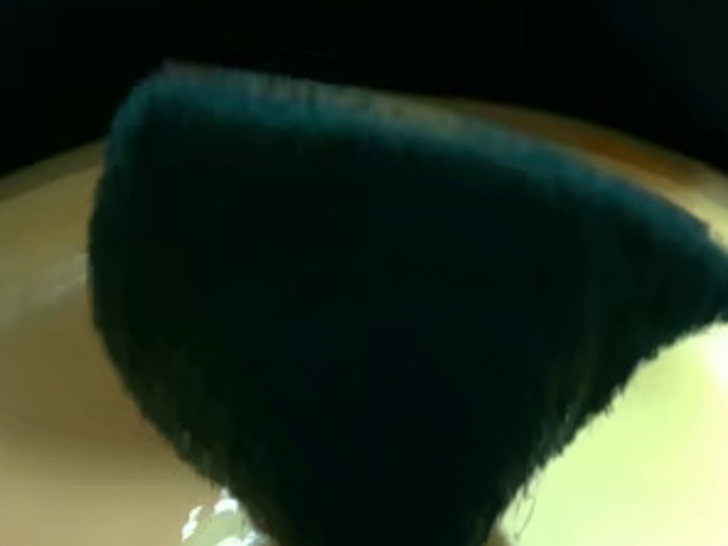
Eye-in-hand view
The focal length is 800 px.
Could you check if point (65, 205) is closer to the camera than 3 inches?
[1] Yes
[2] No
[2]

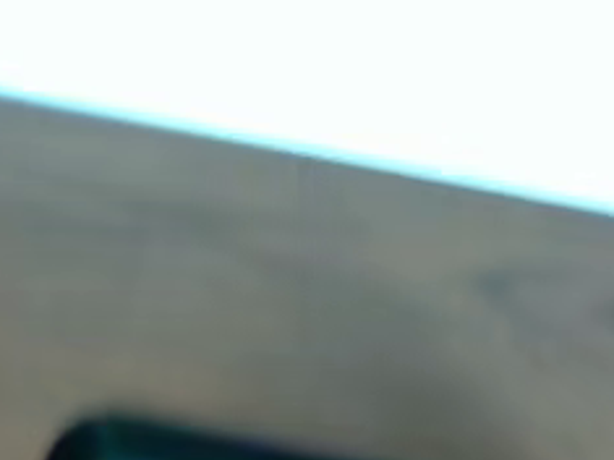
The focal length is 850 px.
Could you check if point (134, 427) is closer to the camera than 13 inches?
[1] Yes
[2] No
[2]

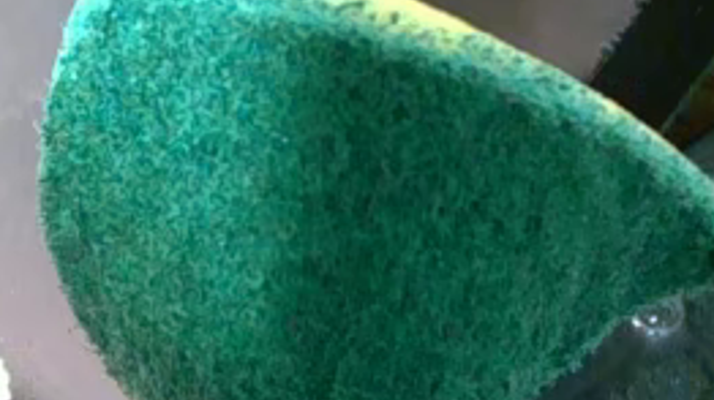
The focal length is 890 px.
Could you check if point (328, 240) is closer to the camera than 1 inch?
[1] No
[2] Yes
[1]

